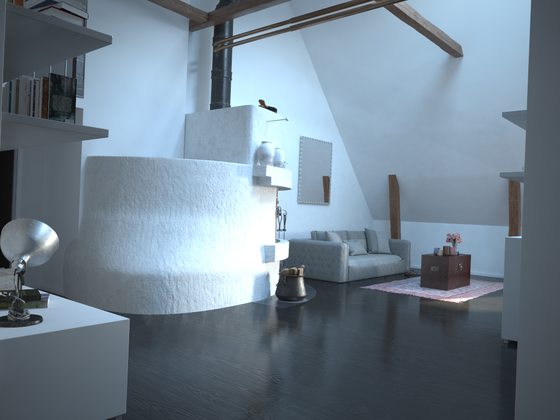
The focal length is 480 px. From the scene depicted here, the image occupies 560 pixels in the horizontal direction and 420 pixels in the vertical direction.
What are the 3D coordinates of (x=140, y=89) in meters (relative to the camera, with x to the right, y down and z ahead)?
(-1.70, -1.47, 5.91)

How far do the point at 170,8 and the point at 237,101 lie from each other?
1801 mm

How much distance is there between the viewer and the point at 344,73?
8.59 meters

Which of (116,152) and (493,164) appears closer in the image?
(116,152)

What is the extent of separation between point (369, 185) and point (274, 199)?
14.5 feet

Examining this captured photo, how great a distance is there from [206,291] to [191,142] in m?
2.20

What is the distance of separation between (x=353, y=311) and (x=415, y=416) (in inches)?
107

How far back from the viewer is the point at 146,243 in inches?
196

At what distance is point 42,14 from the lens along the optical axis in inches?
80.7

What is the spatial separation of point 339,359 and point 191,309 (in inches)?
76.0

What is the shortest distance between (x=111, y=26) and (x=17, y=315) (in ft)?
14.1

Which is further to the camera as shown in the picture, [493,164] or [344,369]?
[493,164]

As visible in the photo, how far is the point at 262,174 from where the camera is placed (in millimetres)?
5623

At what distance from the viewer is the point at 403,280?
26.0ft

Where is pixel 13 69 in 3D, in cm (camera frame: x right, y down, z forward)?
(-154, -81, 281)

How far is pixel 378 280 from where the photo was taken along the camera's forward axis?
26.0 ft

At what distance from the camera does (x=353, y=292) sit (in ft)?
21.5

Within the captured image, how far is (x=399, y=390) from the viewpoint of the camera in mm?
2979

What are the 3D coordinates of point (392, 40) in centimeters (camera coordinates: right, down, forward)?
(179, -269, 771)

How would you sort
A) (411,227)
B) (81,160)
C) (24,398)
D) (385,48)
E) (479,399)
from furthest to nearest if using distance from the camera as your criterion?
1. (411,227)
2. (385,48)
3. (81,160)
4. (479,399)
5. (24,398)

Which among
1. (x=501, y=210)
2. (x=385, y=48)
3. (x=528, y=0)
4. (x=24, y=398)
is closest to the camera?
(x=24, y=398)

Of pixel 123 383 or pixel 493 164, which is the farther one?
pixel 493 164

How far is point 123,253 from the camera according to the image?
4935mm
